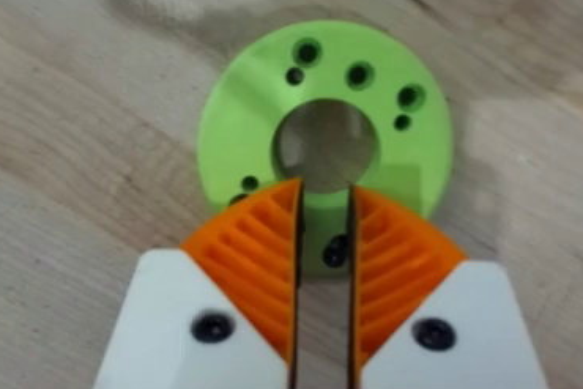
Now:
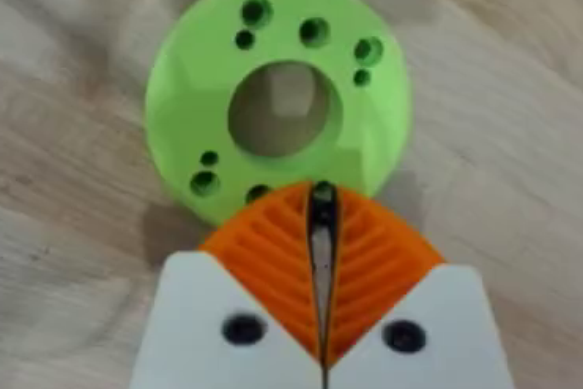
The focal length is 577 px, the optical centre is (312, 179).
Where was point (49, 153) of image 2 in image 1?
[198, 219]
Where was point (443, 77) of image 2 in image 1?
[568, 182]
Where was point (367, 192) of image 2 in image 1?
hidden
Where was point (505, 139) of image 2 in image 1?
out of view
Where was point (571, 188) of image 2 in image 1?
out of view
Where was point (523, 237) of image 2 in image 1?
out of view
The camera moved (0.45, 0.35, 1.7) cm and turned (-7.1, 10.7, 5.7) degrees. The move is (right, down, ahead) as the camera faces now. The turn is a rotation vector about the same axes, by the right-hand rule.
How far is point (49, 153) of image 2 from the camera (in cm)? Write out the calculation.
In image 1: (198, 219)
Lens distortion: small
Without the rotation = (198, 219) rotated by (7.1, -10.7, -5.7) degrees = (82, 165)
Disparity in x = 82 - 49 = 33 px
Pixels from centre = 82 - 312 = -230 px
Depth = (focal length * move right - pixels from centre * move ahead) / disparity = (577 * 0.45 - (-230) * 1.7) / 33 = (259.65 - (-391)) / 33 = 650.65 / 33 = 19.7 cm
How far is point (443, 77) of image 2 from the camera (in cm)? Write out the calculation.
In image 1: (568, 182)
Lens distortion: small
Without the rotation = (568, 182) rotated by (7.1, -10.7, -5.7) degrees = (445, 93)
Disparity in y = 93 - 77 = 16 px
Pixels from centre = 93 - 179 = -86 px
Depth = (focal length * move down - pixels from centre * move ahead) / disparity = (577 * 0.35 - (-86) * 1.7) / 16 = (201.95 - (-146.2)) / 16 = 348.15 / 16 = 21.8 cm
